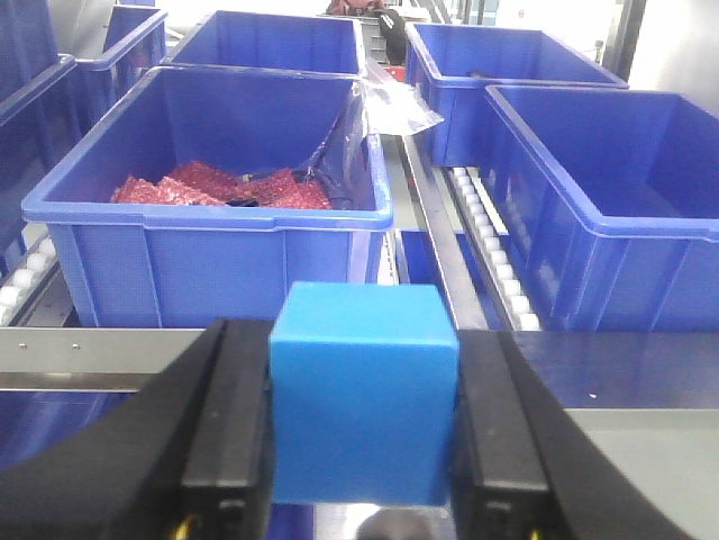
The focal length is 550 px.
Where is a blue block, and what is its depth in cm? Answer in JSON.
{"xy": [363, 354], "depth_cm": 9.6}
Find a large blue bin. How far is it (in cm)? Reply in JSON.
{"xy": [602, 177], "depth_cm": 102.1}
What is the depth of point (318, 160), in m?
0.926
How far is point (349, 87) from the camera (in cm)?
93.8
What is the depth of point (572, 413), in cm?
47.3
